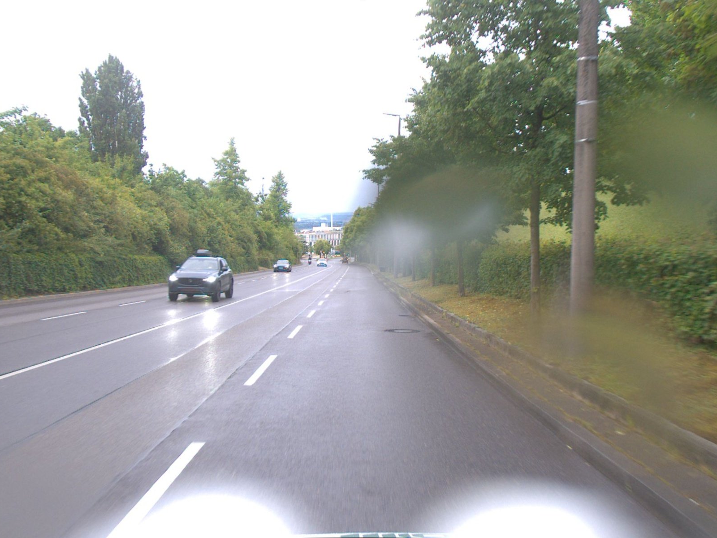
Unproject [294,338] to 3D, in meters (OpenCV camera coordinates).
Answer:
(-1.36, 1.39, 15.27)

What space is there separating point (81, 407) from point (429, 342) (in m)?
8.26

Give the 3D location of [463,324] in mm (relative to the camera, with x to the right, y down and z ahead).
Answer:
(2344, 1195, 16228)

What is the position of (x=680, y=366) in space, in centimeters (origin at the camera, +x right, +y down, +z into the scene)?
(343, 99, 770)

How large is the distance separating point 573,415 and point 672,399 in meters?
0.89

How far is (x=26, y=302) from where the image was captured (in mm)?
24446

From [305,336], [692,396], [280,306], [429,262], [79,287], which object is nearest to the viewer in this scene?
[692,396]

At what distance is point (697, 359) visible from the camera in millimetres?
7764

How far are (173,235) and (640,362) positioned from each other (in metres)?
42.1

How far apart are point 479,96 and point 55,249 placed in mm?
21011

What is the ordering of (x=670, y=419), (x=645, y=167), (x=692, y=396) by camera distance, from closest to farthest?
(x=670, y=419), (x=692, y=396), (x=645, y=167)

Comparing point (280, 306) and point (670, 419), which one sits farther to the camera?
point (280, 306)

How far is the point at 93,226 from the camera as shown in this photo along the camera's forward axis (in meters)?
33.8

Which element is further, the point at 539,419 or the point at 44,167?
the point at 44,167

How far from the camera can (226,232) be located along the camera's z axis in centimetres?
6661

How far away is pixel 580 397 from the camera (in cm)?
766

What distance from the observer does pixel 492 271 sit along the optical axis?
2117cm

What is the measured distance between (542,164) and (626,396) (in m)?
6.08

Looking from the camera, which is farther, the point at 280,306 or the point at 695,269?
the point at 280,306

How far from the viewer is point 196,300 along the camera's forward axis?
2887 centimetres

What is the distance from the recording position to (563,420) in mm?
6761

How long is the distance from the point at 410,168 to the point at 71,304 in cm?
1236

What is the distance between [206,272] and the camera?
28557 mm
